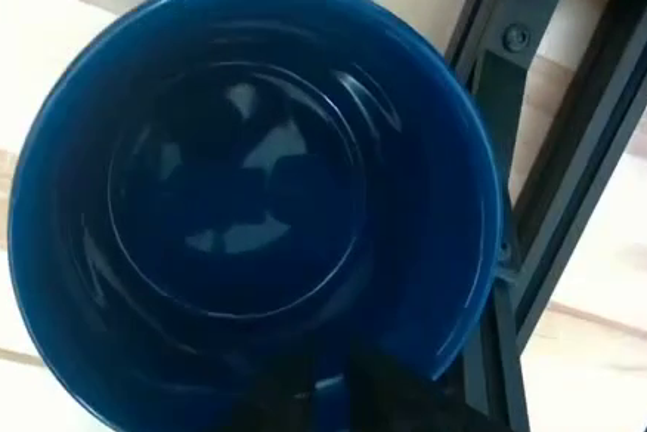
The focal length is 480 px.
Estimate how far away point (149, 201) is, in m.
0.153
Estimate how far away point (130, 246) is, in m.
0.154
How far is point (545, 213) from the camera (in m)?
0.191
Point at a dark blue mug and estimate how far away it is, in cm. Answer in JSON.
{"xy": [254, 204], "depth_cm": 15.9}
